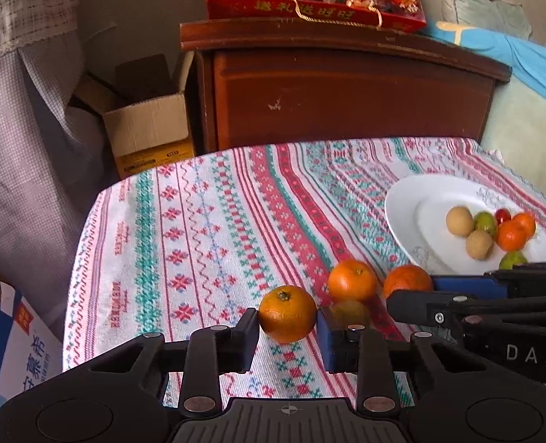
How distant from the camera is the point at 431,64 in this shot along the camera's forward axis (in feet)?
1.080

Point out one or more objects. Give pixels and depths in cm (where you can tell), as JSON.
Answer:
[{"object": "dark wooden cabinet", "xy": [351, 88], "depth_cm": 32.9}, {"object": "orange mandarin", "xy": [287, 312], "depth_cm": 14.2}, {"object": "cardboard box", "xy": [145, 130], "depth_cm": 40.8}, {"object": "brown kiwi-like fruit", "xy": [349, 312]}, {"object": "blue-white carton", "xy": [13, 352]}, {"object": "striped tablecloth", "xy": [207, 236], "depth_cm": 25.5}]

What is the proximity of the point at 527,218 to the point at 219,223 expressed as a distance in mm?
309

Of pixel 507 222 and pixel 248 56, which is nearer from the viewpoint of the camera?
pixel 507 222

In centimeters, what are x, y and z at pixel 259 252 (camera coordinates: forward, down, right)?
(24.1, 2.4, -1.0)

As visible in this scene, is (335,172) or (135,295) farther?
(335,172)

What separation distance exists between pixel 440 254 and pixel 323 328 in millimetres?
162

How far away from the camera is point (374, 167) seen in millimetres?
344

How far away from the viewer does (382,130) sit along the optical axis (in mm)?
375

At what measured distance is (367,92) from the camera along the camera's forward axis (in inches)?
13.29

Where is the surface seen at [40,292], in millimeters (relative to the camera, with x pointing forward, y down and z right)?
(364, 101, -361)

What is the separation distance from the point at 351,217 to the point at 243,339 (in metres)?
0.190

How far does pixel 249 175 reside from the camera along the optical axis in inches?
12.53

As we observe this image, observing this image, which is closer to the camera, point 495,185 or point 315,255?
point 315,255

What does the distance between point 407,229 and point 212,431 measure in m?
0.236

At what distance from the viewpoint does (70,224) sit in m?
0.366

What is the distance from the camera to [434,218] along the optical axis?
272 mm

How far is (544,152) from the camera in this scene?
1.078 ft
